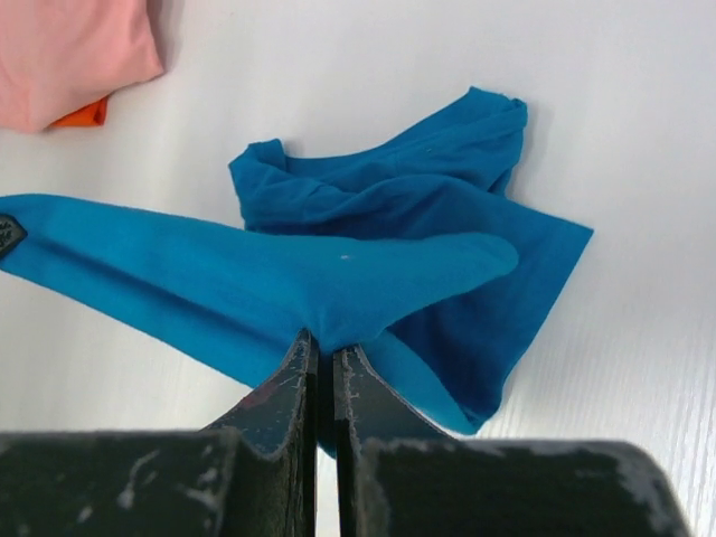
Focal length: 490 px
**What distance is the surface at column 614, row 283 from the camera at? A rough figure will do. Spell it out.**
Two hundred sixty-nine millimetres.

**Say the depth of the spot at column 316, row 269. A rough figure will do. Spell it out.**
One hundred fifty-six millimetres.

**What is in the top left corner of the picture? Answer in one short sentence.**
It is folded pink fabric with a bit of orange showing beneath it.

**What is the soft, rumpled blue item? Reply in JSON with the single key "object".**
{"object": "cloth"}

**Need depth of the surface at column 152, row 284 from the camera. A rough figure will do. Spell it out.**
One hundred ninety-one millimetres.

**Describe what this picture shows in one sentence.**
A dark two-fingered gripper is at a crumpled blue cloth on a white surface, with some folded pink and orange fabric nearby.

